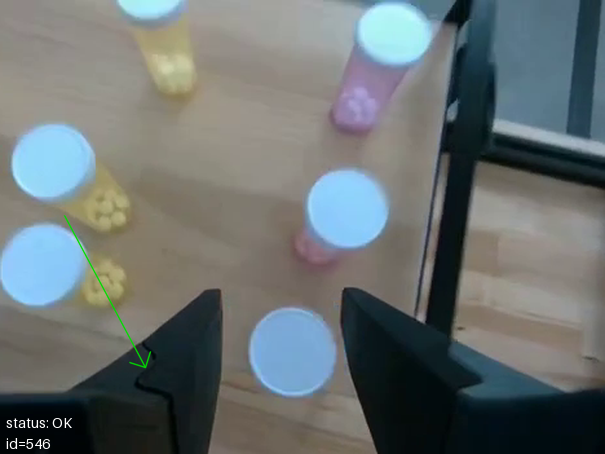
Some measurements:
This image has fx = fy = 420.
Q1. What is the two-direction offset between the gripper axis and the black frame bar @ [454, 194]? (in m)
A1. Move 0.072 meters to the right and 0.011 meters up to align with the black frame bar @ [454, 194].

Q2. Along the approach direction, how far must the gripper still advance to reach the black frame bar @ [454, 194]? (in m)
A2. 0.067 meters.

